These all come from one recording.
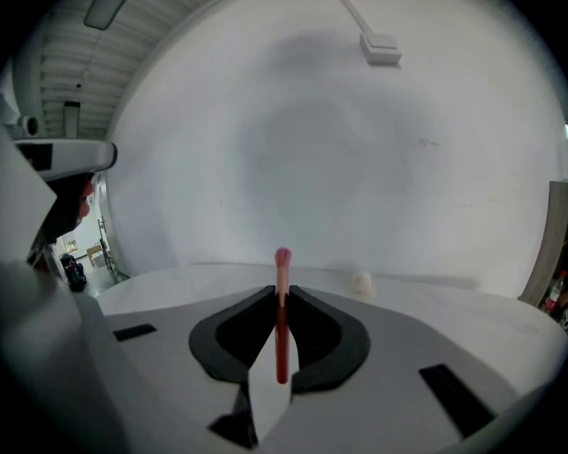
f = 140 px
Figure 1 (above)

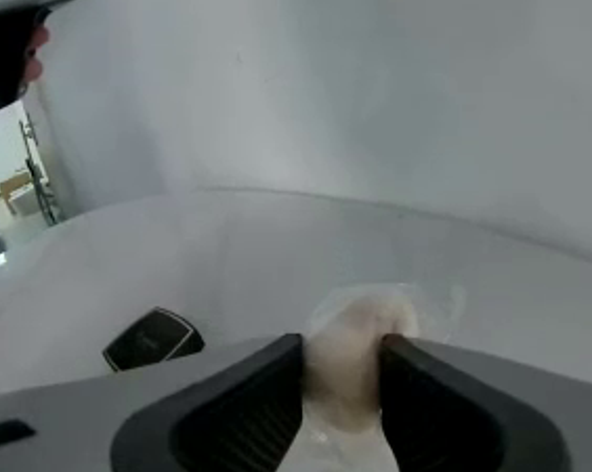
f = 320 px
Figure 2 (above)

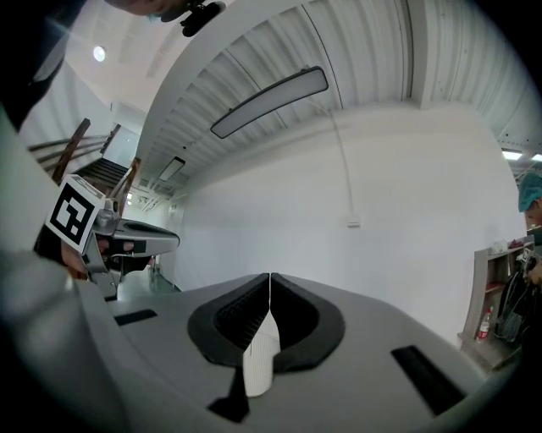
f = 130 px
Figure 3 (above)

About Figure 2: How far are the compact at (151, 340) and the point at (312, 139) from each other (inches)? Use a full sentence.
The compact at (151, 340) and the point at (312, 139) sit about 12.4 in from each other.
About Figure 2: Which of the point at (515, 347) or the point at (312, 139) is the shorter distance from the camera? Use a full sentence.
Between the point at (312, 139) and the point at (515, 347), the nearer to the camera turns out to be the point at (515, 347).
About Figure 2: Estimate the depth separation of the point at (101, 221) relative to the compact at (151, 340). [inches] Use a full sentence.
The point at (101, 221) sits deeper in the scene than the compact at (151, 340), by 13.2 in.
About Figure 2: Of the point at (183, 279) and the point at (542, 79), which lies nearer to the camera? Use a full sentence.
Of the point at (183, 279) and the point at (542, 79), the lower depth value goes to the point at (542, 79).
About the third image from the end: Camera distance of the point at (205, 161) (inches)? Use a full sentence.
The z-distance from the camera to the point at (205, 161) is 15.5 in.
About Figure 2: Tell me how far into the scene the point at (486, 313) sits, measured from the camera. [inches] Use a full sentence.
The picture puts the point at (486, 313) at a depth of 9.1 in.
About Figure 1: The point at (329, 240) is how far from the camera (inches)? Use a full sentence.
From the lens, the point at (329, 240) is about 13.5 in away.
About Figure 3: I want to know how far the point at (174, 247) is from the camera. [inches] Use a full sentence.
The point at (174, 247) sits 7.1 in from the camera.
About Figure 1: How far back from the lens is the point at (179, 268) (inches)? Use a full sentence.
The scene depth at the point at (179, 268) is 18.0 in.
